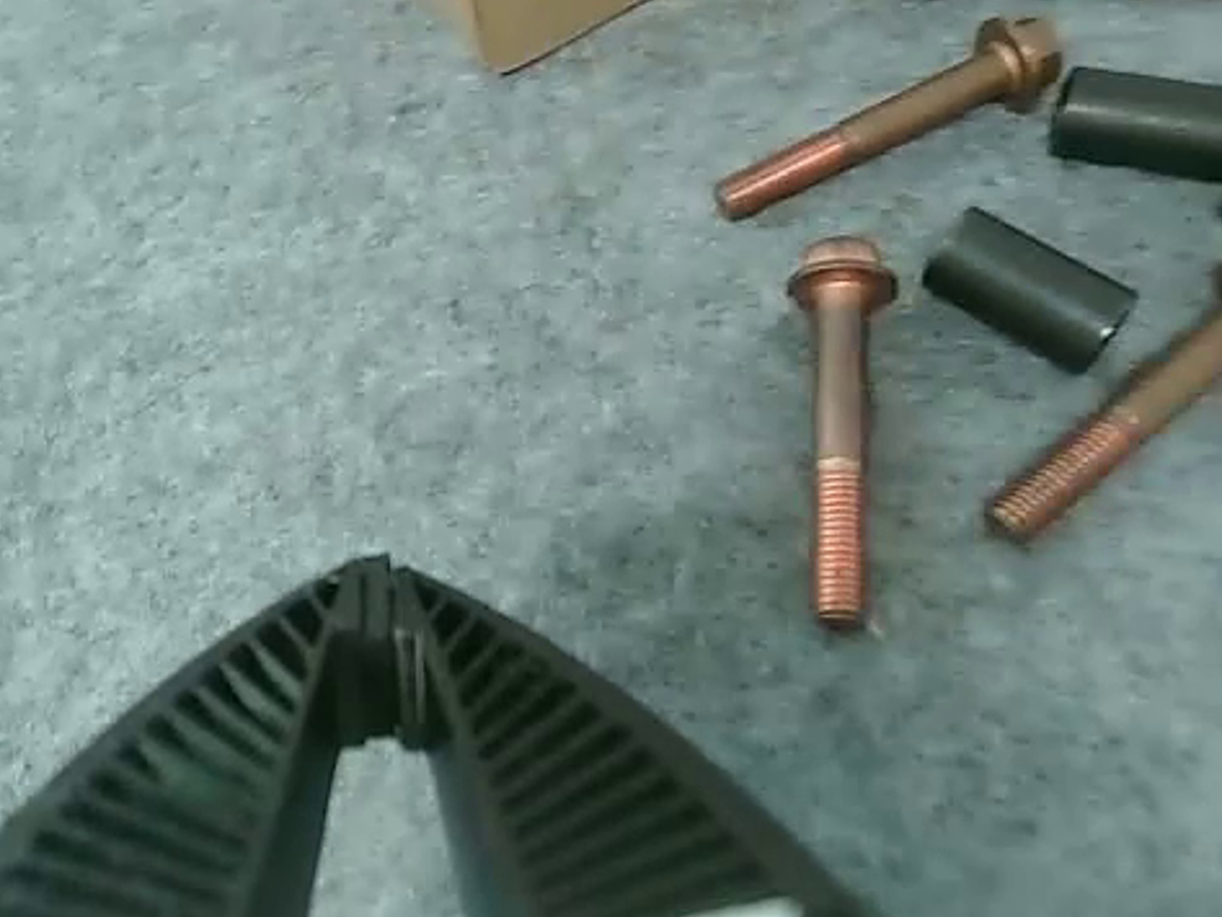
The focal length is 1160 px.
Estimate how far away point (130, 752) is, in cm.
9.9
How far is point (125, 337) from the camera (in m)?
0.267
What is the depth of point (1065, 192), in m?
0.241
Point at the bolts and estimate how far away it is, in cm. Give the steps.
Pixel: (835, 422)
Edges: (843, 238), (843, 628)
Apparent span = 628 - 238 = 390 px
Actual span ≈ 7.5 cm
Distance from the camera = focal length · actual span / apparent span = 1160 · 7.5 / 390 = 22.3 cm
